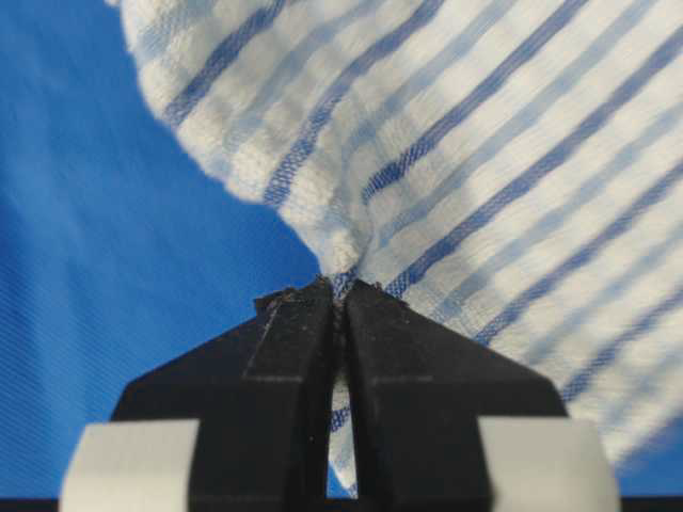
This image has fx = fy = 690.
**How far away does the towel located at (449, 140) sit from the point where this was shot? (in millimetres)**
Roughly 186 millimetres.

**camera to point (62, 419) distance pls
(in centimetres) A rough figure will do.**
I'd say 19 centimetres.

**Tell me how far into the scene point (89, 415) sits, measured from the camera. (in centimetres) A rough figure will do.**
I'd estimate 19 centimetres.

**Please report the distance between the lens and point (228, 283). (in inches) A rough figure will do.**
About 8 inches from the camera.

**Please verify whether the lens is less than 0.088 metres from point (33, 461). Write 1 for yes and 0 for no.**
0

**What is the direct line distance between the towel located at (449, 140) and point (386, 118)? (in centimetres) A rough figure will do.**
I get 2 centimetres.

